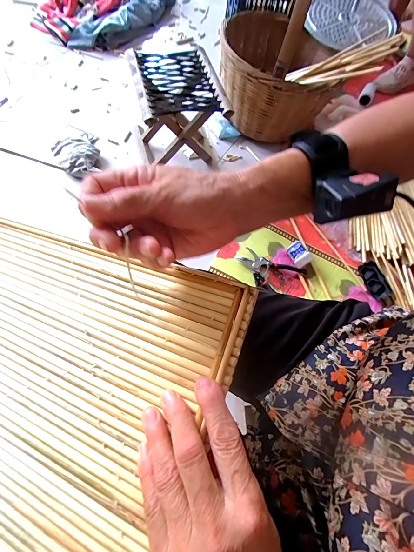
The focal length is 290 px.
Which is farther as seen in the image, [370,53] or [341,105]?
[341,105]

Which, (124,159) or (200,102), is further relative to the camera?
(124,159)

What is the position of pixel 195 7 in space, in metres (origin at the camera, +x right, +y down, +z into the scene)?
(-0.049, -1.121, 1.220)

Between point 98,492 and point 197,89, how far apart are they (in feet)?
2.708

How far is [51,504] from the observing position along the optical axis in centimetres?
22.6

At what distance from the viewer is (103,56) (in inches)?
42.21

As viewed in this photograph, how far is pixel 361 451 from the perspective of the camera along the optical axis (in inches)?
8.24

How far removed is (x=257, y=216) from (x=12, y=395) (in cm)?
27.5

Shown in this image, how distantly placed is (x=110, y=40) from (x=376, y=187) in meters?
1.274

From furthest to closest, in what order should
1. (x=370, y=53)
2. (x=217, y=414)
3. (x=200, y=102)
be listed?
1. (x=370, y=53)
2. (x=200, y=102)
3. (x=217, y=414)

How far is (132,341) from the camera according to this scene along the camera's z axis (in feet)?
0.871

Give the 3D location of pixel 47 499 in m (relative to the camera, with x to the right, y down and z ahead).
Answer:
(-0.124, 0.174, 0.228)

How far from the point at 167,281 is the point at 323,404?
0.194 m

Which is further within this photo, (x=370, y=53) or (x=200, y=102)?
(x=370, y=53)

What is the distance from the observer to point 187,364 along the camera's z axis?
0.803ft

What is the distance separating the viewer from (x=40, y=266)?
1.088ft

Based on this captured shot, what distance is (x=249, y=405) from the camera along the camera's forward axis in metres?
0.399

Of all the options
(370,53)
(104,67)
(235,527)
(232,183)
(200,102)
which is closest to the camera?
(235,527)

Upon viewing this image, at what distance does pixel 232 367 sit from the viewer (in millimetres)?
235

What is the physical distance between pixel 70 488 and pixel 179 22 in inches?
61.04

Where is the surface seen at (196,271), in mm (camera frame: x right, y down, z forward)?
(-10, -4, 270)

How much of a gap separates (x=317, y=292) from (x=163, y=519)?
0.715m

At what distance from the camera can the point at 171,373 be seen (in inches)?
9.65
